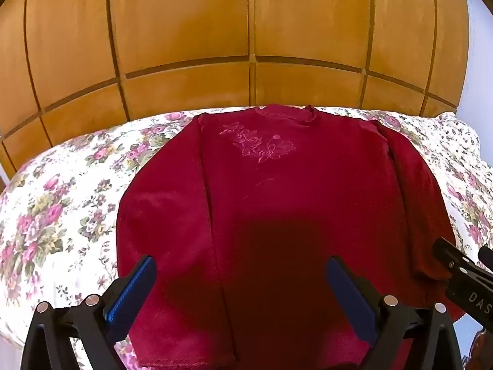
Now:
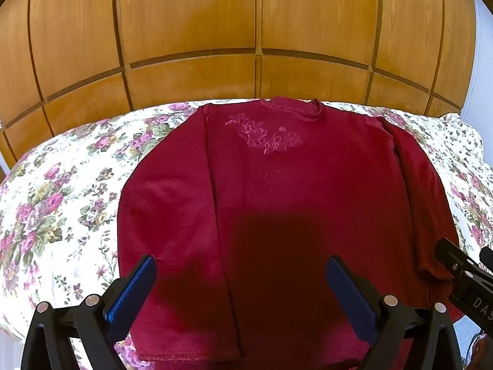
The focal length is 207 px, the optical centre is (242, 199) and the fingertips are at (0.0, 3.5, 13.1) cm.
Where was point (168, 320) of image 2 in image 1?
[166, 326]
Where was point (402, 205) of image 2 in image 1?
[396, 208]
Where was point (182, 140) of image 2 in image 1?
[177, 151]
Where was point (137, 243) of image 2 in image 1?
[135, 253]
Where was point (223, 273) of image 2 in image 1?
[219, 281]
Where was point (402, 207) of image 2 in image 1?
[396, 210]
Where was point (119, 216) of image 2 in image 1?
[118, 227]
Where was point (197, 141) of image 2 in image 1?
[192, 152]
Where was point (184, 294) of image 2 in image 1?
[181, 302]
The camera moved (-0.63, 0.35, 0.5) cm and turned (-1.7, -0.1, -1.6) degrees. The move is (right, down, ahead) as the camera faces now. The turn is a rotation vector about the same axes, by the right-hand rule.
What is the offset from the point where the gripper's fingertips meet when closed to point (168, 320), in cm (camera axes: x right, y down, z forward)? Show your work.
In image 1: (166, 326)
Lens distortion: too large to triangulate
Estimated depth ≈ 13.9 cm
Right of the camera ≈ -5.9 cm
Down from the camera ≈ 9.7 cm
From the fingertips = (right, down, depth) − fingertips = (-5.9, 9.7, 13.9) − (0.0, 3.5, 13.1) = (-5.9, 6.2, 0.8) cm
Would the fingertips close on that exact spot? no
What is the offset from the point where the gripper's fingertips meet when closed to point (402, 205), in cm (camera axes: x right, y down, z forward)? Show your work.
In image 1: (396, 208)
Lens distortion: too large to triangulate
Estimated depth ≈ 22.3 cm
Right of the camera ≈ 22.1 cm
Down from the camera ≈ 0.8 cm
From the fingertips = (right, down, depth) − fingertips = (22.1, 0.8, 22.3) − (0.0, 3.5, 13.1) = (22.1, -2.7, 9.2) cm
Would the fingertips close on that exact spot? no
